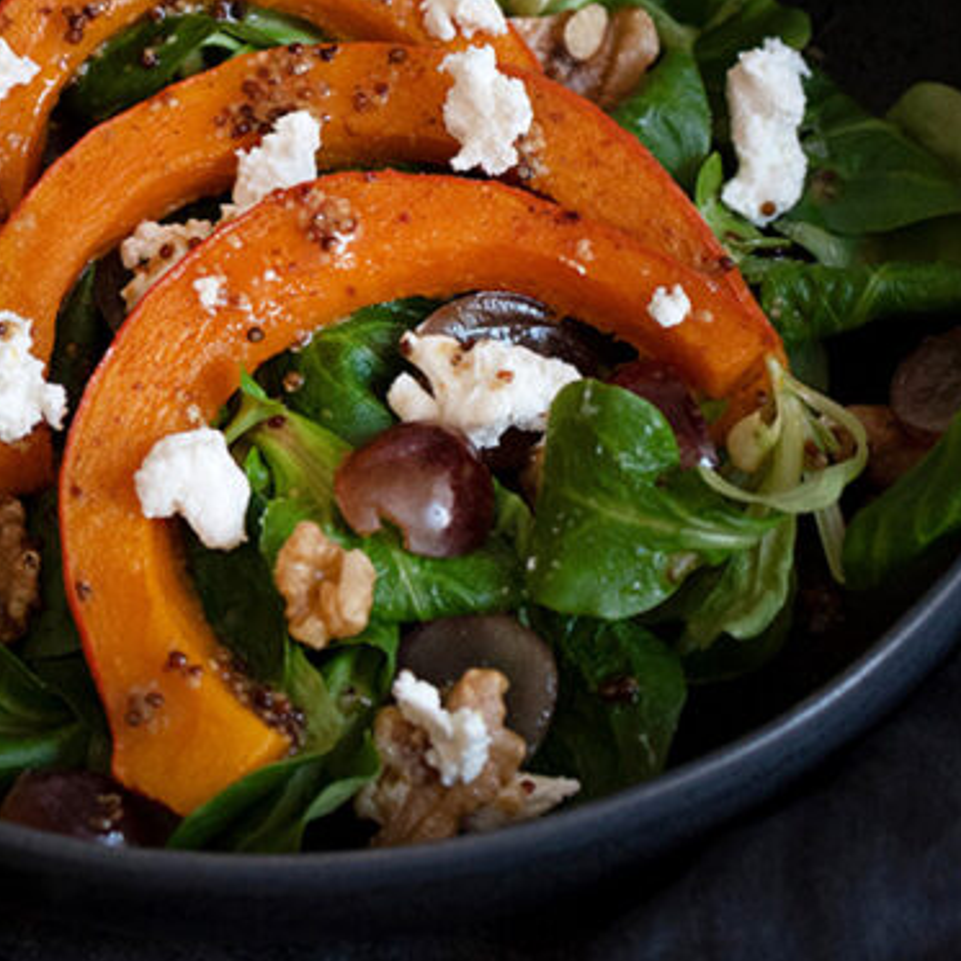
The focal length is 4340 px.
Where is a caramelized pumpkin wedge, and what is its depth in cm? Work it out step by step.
Pixel: (349, 140)
Opposite edges: (1, 235), (635, 140)
Apparent size = √((635 − 1)² + (235 − 140)²) = 641 px
Physical size ≈ 8.9 cm
Depth = focal length × physical size / apparent size = 4340 × 8.9 / 641 = 60.3 cm
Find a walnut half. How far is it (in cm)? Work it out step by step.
Pixel: (454, 794)
Opposite edges: (356, 805), (524, 748)
Apparent size = √((524 − 356)² + (805 − 748)²) = 177 px
Physical size ≈ 2.3 cm
Depth = focal length × physical size / apparent size = 4340 × 2.3 / 177 = 56.4 cm
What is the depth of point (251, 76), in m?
0.610
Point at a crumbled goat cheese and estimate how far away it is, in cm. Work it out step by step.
Pixel: (477, 385)
Opposite edges: (395, 385), (573, 380)
Apparent size = √((573 − 395)² + (385 − 380)²) = 178 px
Physical size ≈ 2.4 cm
Depth = focal length × physical size / apparent size = 4340 × 2.4 / 178 = 58.5 cm
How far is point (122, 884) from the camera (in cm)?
54.0
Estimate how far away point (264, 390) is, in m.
0.590
